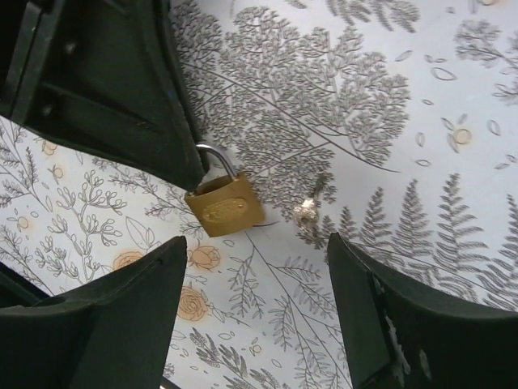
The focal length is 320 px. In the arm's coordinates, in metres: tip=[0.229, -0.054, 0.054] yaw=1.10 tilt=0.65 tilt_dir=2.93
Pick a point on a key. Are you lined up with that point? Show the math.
Key: pixel (310, 208)
Spot straight below the gripper: (271, 212)
Error right in the image ≈ 0.024 m
Error up in the image ≈ 0.004 m
Image right, in the arm's axes = (cos(yaw), sin(yaw)) = (cos(1.10), sin(1.10)) = (0.454, 0.891)
Image up, in the arm's axes = (-sin(yaw), cos(yaw)) = (-0.891, 0.454)
Move = error right * image right + error up * image up = 0.024 * (0.454, 0.891) + 0.004 * (-0.891, 0.454) = (0.007, 0.023) m
New position = tip + move = (0.229, -0.054) + (0.007, 0.023) = (0.236, -0.031) m
Distance to move = sqrt(0.007^2 + 0.023^2) = 0.024 m
Lined up (within 0.02 m)? 0.024 >= 0.02, so no
